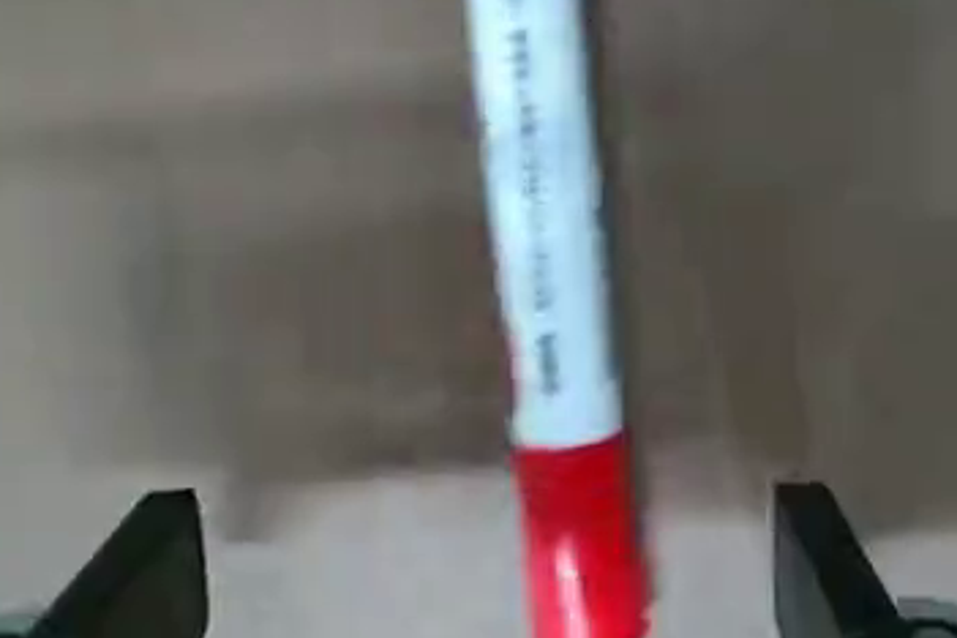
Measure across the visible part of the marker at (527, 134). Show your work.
Actual size ≈ 1.5 cm
Endpoints: (484, 139), (593, 128)
Size in pixels = √((593 − 484)² + (139 − 128)²) = 110 px
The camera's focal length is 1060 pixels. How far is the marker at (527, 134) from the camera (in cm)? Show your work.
Depth = focal length × actual size ÷ size in pixels = 1060 × 1.5 ÷ 110 = 14.5 cm
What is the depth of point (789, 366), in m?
0.146
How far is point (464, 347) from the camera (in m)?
0.153
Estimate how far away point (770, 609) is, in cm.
14.7
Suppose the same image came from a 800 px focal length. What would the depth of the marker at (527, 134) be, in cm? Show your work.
Depth = focal length × actual size ÷ size in pixels = 800 × 1.5 ÷ 110 = 10.9 cm
